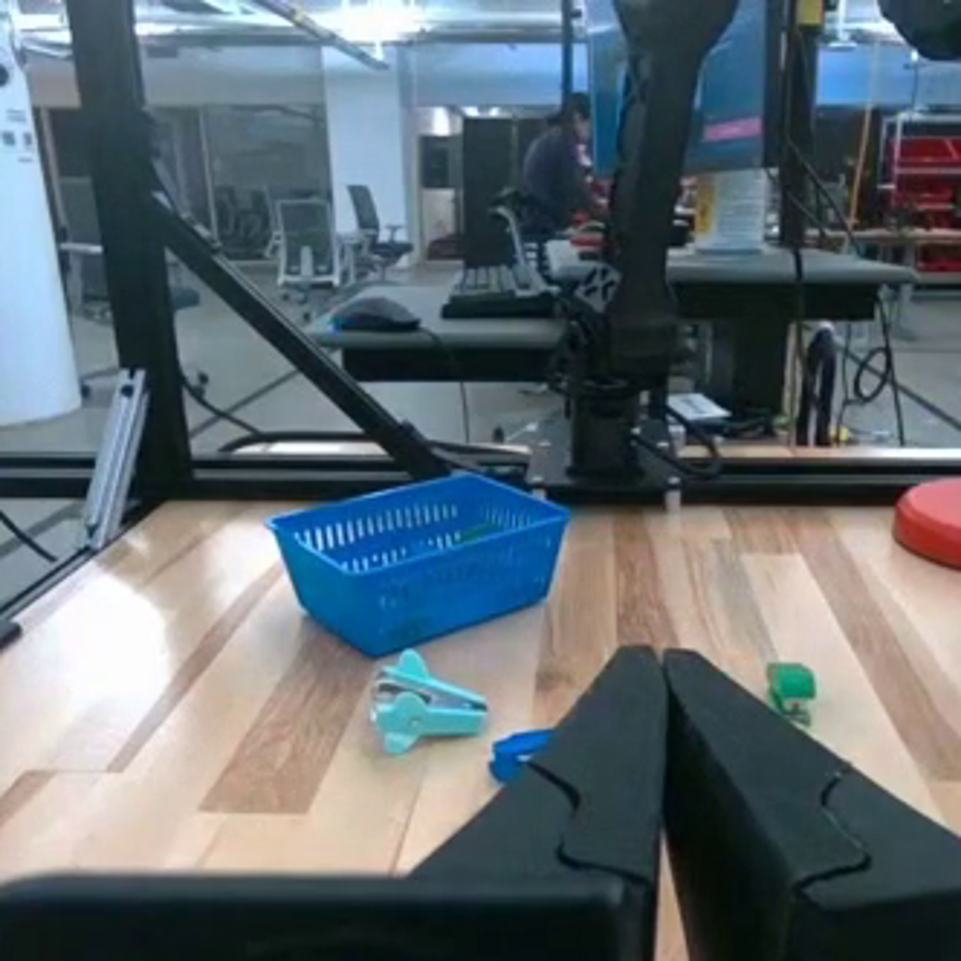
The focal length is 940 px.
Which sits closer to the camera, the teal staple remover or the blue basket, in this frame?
the teal staple remover
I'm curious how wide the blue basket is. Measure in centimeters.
15.7 centimetres
